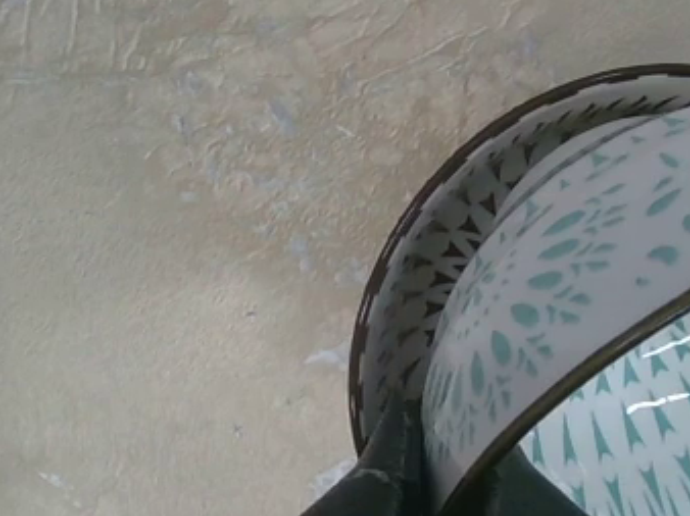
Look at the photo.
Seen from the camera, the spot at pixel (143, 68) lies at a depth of 18.1 centimeters.
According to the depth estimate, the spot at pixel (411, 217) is 13.5 centimeters from the camera.
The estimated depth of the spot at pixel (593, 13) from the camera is 18.7 centimeters.
